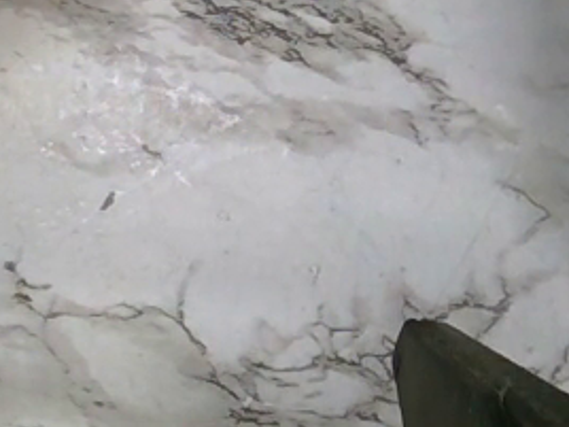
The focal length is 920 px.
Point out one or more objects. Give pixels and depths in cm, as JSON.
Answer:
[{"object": "table", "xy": [179, 194], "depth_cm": 27.2}]

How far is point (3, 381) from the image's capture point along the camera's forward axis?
272 millimetres

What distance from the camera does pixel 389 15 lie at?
0.895ft

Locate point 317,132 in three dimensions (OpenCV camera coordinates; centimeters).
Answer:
(0.9, -2.4, 27.3)

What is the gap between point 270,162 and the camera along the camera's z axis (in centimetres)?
27.3

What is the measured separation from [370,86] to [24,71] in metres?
0.103

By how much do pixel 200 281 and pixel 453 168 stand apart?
3.17 inches

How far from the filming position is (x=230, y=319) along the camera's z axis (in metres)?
0.273

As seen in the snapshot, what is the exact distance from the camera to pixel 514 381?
11.5cm

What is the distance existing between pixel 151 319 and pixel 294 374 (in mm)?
45

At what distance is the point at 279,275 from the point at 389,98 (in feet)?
0.198

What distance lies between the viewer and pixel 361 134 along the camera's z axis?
27.3cm

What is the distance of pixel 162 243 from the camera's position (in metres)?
0.272

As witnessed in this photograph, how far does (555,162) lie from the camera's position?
27.5 centimetres

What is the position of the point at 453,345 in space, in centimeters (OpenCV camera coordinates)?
(2.3, 1.8, 13.1)
